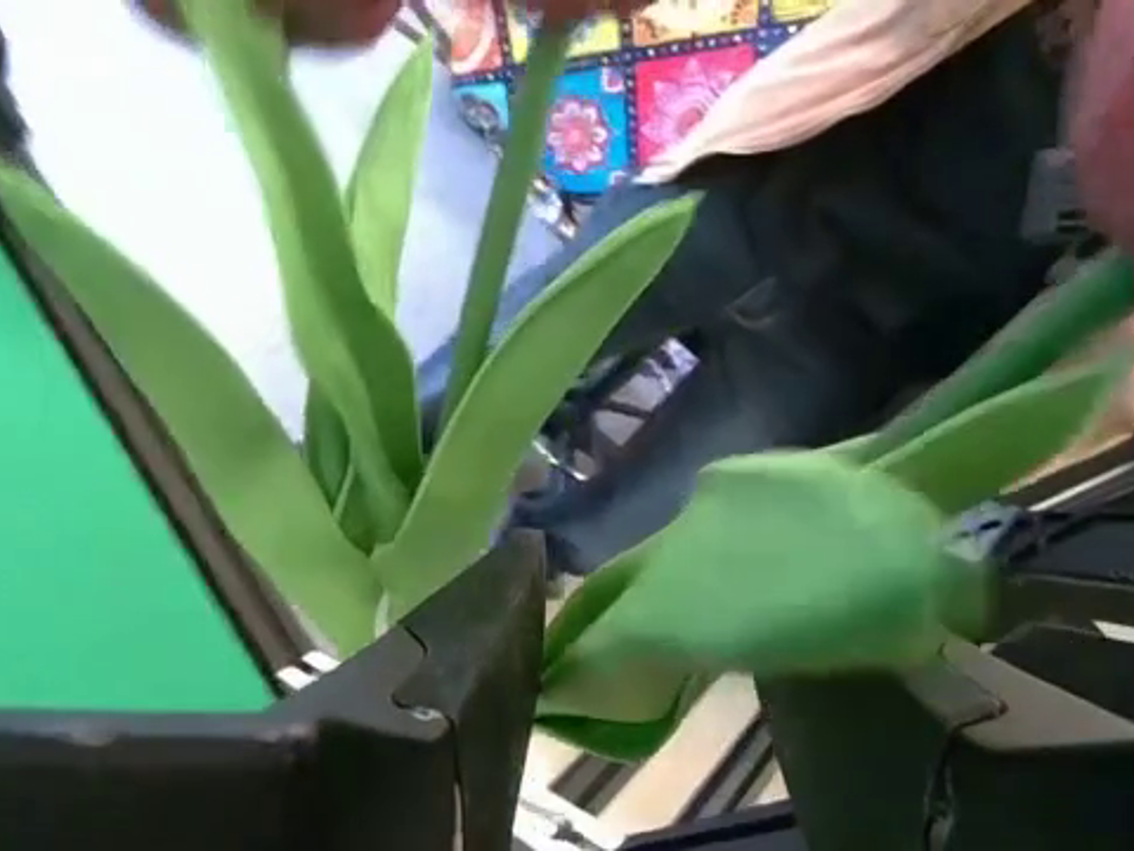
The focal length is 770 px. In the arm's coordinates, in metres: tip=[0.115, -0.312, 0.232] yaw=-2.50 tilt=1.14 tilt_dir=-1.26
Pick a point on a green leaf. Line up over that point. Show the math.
Green leaf: at (783, 580)
Where the gripper would land: (186, 846)
Gap right in the image ≈ -0.010 m (measured parallel to the ground, though from here the point appears right of the landing spot)
Gap up in the image ≈ -0.020 m (measured parallel to the ground, though from here the point appears above the landing spot)
Image right, in the arm's axes = (cos(yaw), sin(yaw)) = (cos(-2.50), sin(-2.50)) = (-0.801, -0.598)
Image up, in the arm's axes = (-sin(yaw), cos(yaw)) = (0.598, -0.801)
Move = gap right * image right + gap up * image up = -0.010 * (-0.801, -0.598) + (-0.020) * (0.598, -0.801) = (-0.004, 0.022) m
Goal = tip + move = (0.115, -0.312) + (-0.004, 0.022) = (0.111, -0.290) m
Distance to move = sqrt((-0.004)^2 + 0.022^2) = 0.022 m
Lined up to begin with (within 0.02 m)? 0.022 >= 0.02, so no
